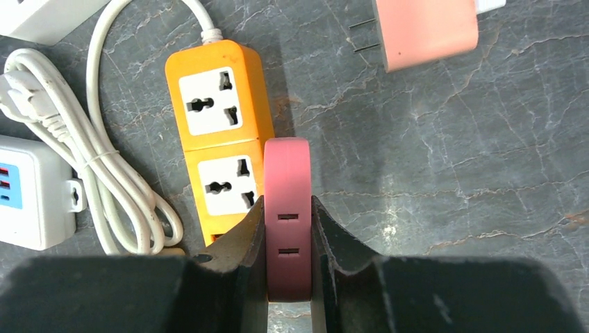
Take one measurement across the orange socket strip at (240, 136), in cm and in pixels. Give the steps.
Physical size ≈ 5.4 cm
Edge pixels: (183, 150), (272, 129)
Apparent size = √((272 - 183)² + (150 - 129)²) = 91 px
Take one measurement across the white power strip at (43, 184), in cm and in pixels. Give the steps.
Physical size ≈ 8.0 cm
Edge pixels: (43, 143), (43, 249)
Apparent size = 249 - 143 = 106 px
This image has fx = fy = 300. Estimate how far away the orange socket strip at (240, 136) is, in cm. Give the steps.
Depth = focal length × physical size / apparent size = 300 × 5.4 / 91 = 17.8 cm
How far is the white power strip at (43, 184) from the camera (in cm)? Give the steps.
Depth = focal length × physical size / apparent size = 300 × 8.0 / 106 = 22.6 cm
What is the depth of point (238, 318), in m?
0.060
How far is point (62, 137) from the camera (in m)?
0.202
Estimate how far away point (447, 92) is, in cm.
16.9
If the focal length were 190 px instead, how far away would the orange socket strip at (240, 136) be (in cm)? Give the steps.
Depth = focal length × physical size / apparent size = 190 × 5.4 / 91 = 11.3 cm
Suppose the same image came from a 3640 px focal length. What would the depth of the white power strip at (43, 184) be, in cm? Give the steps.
Depth = focal length × physical size / apparent size = 3640 × 8.0 / 106 = 274.7 cm
